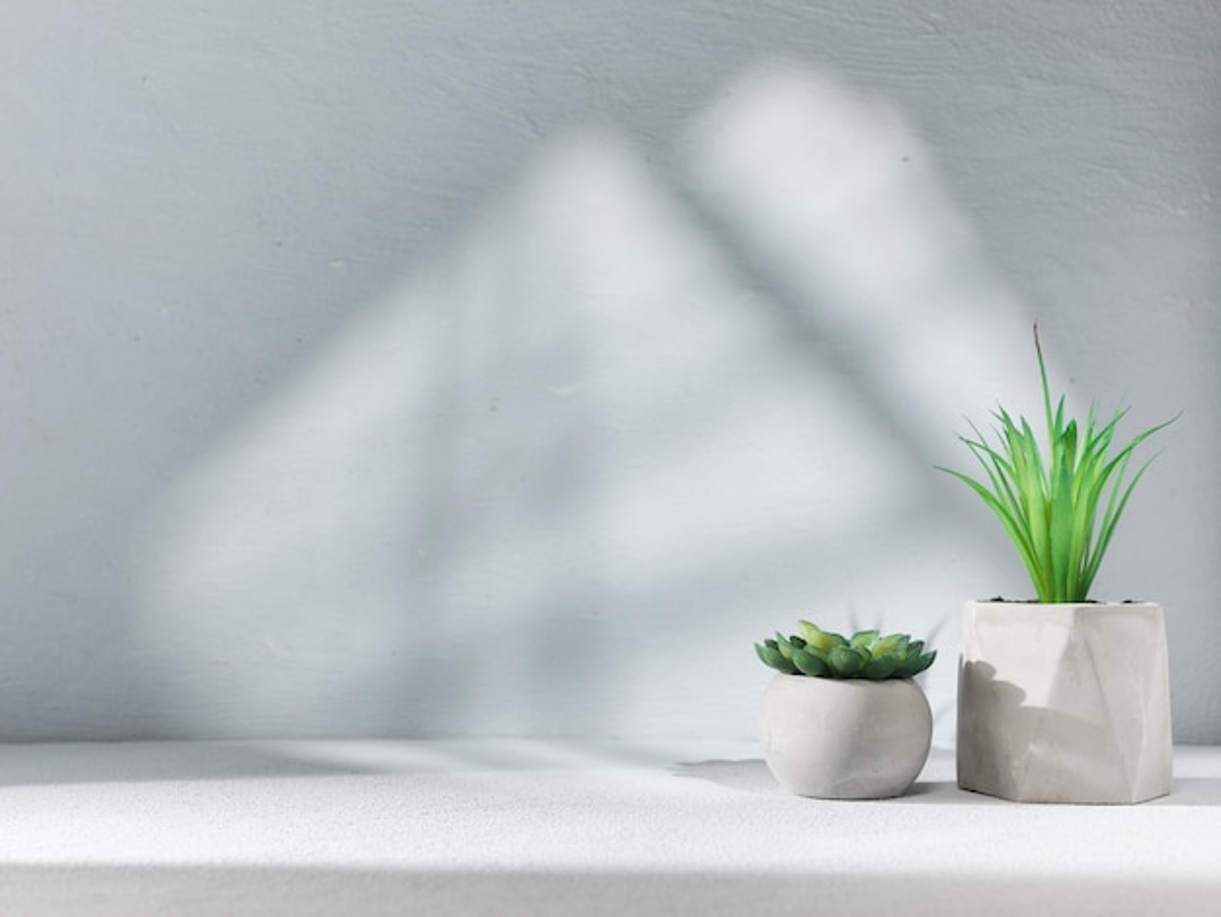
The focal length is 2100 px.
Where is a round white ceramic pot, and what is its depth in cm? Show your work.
Pixel: (845, 736)
Endpoints: (761, 730), (931, 740)
Size in the image = sqrt((931 - 761)^2 + (740 - 730)^2) = 170 px
Actual size: about 7.2 cm
Depth = focal length * actual size / size in the image = 2100 * 7.2 / 170 = 88.9 cm
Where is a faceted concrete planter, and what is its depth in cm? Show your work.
Pixel: (1063, 703)
Endpoints: (958, 679), (1169, 724)
Size in the image = sqrt((1169 - 958)^2 + (724 - 679)^2) = 216 px
Actual size: about 9.2 cm
Depth = focal length * actual size / size in the image = 2100 * 9.2 / 216 = 89.4 cm
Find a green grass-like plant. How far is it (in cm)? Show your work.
Pixel: (1056, 490)
Endpoints: (1034, 326), (1071, 601)
Size in the image = sqrt((1071 - 1034)^2 + (601 - 326)^2) = 277 px
Actual size: about 12.1 cm
Depth = focal length * actual size / size in the image = 2100 * 12.1 / 277 = 91.7 cm
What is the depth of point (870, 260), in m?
1.085
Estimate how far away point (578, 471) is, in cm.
107.6
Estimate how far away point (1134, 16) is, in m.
1.094
